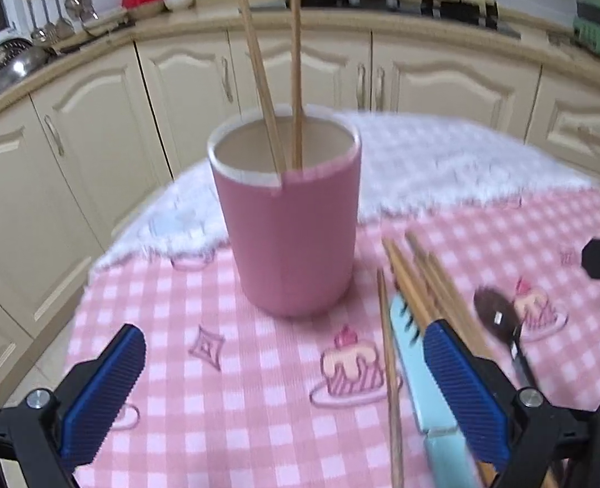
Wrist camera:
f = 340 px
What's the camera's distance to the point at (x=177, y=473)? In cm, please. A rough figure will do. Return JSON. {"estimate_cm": 15}
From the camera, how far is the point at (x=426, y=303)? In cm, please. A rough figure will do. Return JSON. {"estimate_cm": 22}
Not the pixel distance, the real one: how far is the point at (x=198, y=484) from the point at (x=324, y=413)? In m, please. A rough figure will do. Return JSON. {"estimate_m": 0.08}
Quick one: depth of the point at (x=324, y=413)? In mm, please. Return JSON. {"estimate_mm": 175}
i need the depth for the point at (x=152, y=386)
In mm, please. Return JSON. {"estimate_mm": 186}
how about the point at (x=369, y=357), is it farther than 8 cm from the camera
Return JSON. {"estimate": true}
